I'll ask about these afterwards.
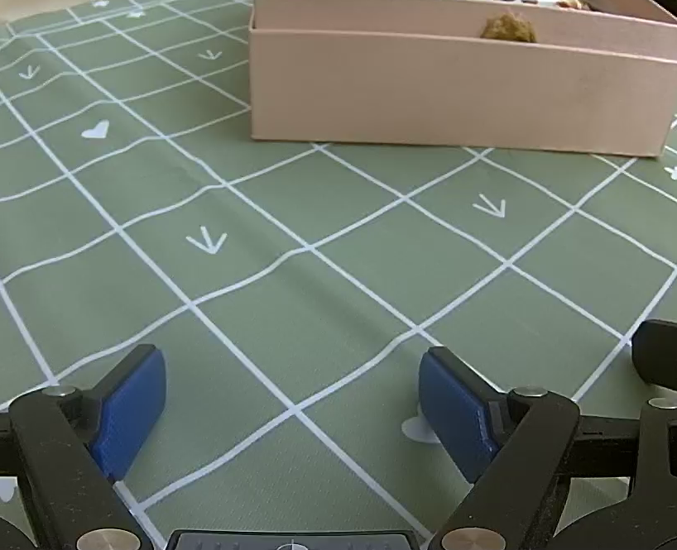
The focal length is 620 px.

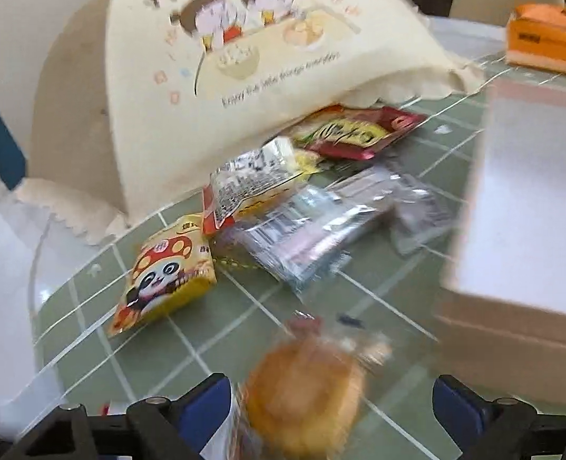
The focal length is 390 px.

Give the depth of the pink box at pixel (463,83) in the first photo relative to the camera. Looks like 25.0 centimeters.
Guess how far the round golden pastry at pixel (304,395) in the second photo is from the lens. It's 14.6 centimeters away.
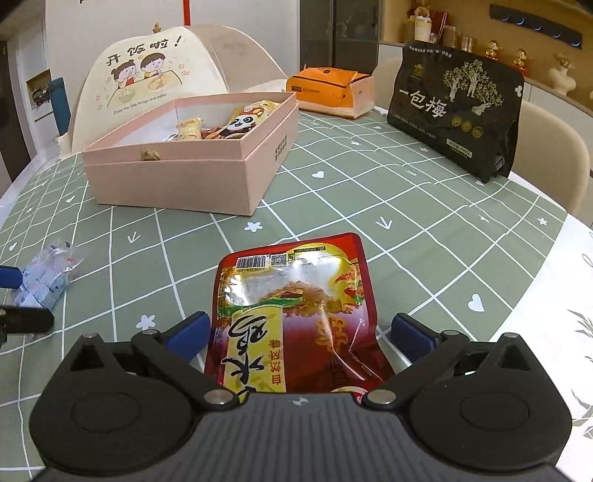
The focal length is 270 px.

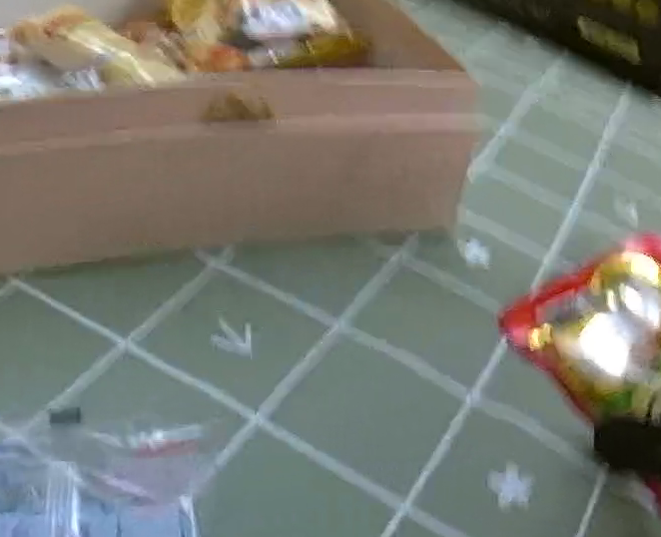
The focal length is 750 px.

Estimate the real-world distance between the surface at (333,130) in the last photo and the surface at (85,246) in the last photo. Best guess: 9.4 centimeters.
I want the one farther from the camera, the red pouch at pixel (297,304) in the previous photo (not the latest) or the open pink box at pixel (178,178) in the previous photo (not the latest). The open pink box is the farther one.
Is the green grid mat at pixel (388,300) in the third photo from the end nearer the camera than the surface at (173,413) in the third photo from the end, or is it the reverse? The surface at (173,413) in the third photo from the end sits closer.
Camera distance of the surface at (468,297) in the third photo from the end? Roughly 12.5 centimeters.
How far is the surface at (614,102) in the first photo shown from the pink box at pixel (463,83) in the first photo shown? I get 7.4 centimeters.
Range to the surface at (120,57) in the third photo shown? Around 39.3 centimeters.
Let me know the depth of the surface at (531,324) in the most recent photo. Roughly 27.1 centimeters.
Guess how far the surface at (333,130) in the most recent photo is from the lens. The camera is 25.3 centimeters from the surface at (333,130) in the most recent photo.
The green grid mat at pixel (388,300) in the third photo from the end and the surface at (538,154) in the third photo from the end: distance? Straight line: 16.3 centimeters.
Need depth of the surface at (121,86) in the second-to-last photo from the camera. The depth is 40.5 centimeters.
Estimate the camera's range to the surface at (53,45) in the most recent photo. Maybe 32.2 centimeters.
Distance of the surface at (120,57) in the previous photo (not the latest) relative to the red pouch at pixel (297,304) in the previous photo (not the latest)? Somewhere around 64.8 centimeters.
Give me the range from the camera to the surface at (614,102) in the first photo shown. About 25.5 centimeters from the camera.
